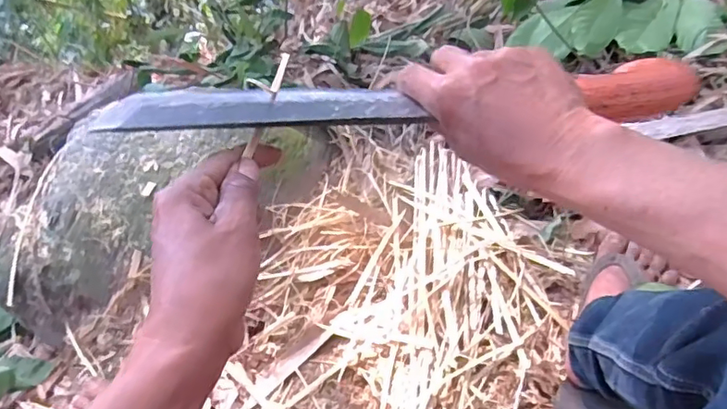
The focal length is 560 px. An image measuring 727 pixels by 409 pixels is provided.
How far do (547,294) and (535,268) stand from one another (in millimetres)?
38

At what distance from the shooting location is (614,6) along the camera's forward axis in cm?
102.8

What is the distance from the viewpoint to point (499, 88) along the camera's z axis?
0.315 metres

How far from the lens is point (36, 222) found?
0.839 meters

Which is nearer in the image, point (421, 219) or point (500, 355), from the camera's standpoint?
point (500, 355)

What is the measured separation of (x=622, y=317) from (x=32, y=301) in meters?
0.790

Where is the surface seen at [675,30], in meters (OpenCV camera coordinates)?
(0.572, -0.319, 1.021)

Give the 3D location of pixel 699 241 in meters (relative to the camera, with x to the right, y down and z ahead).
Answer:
(0.154, 0.017, 0.255)

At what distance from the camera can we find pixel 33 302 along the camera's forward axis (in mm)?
822

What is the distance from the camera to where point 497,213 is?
82.7cm

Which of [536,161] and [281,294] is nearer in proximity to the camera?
[536,161]

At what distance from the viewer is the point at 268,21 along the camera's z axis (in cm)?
105.4

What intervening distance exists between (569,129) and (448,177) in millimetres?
567

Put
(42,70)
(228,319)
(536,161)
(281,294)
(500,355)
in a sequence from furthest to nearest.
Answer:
(42,70)
(281,294)
(500,355)
(536,161)
(228,319)

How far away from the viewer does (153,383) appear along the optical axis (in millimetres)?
242

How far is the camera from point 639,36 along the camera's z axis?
1033 mm

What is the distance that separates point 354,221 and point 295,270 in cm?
11.3

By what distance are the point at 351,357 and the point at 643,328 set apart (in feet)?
1.279

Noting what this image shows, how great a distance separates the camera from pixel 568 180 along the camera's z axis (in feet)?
0.976

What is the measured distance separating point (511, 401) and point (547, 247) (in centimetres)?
21.7

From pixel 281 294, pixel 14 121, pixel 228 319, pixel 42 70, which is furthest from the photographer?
pixel 42 70

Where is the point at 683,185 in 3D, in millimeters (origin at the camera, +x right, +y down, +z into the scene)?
(152, -9, 265)

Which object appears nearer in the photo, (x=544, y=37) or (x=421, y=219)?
(x=421, y=219)
